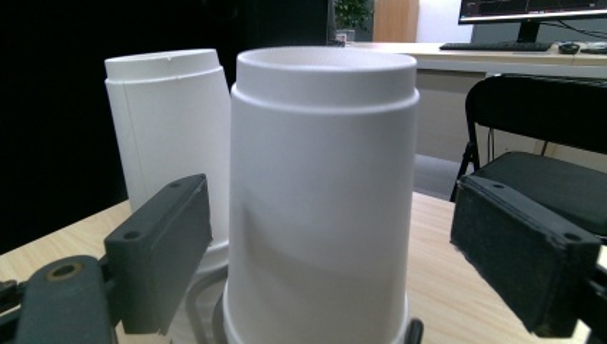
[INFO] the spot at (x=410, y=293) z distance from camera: 32.6 centimeters
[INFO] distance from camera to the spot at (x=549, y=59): 115.1 centimeters
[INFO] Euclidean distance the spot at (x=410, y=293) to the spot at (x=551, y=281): 28.9 centimeters
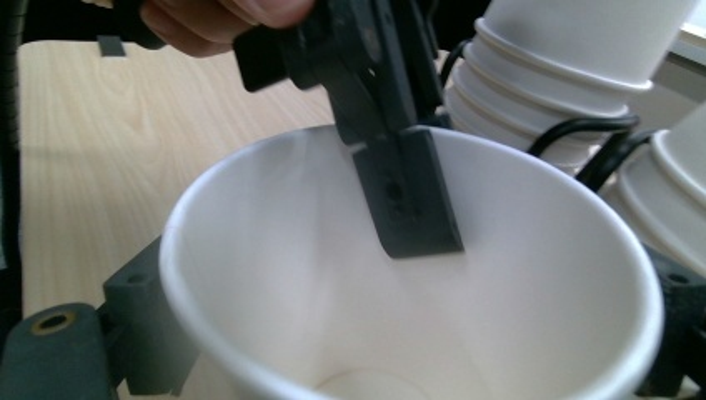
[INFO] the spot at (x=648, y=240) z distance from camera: 13.0 centimeters
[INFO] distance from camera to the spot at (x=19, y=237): 19.6 centimeters
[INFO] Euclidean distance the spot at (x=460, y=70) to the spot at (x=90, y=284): 22.5 centimeters
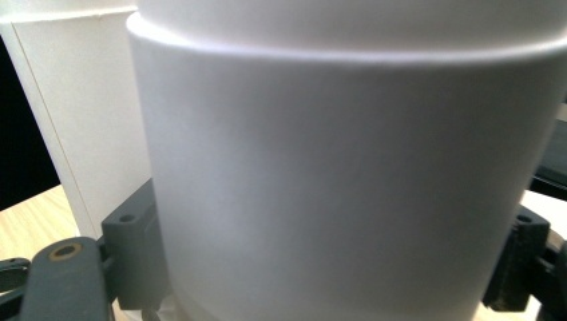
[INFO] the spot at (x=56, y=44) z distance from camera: 9.6 centimeters
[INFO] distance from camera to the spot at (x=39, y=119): 10.9 centimeters
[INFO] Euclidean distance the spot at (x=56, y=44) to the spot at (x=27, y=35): 0.9 centimeters
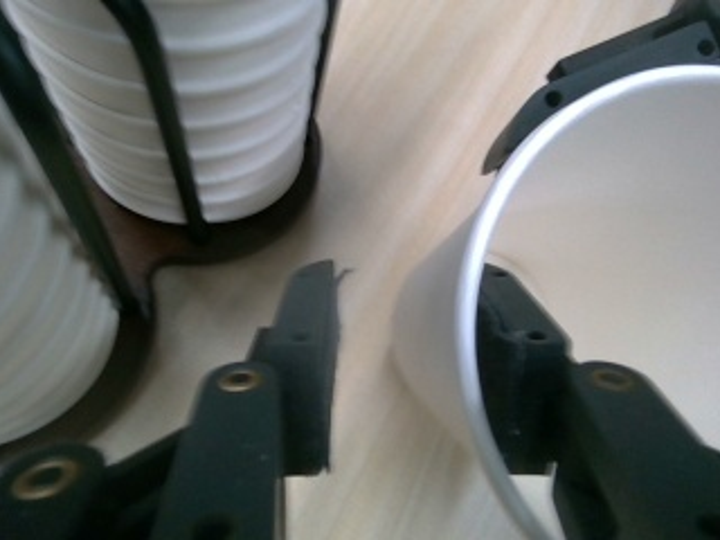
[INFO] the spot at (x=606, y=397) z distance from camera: 6.6 centimeters
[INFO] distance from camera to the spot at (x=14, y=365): 11.6 centimeters
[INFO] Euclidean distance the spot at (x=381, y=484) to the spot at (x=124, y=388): 9.9 centimeters
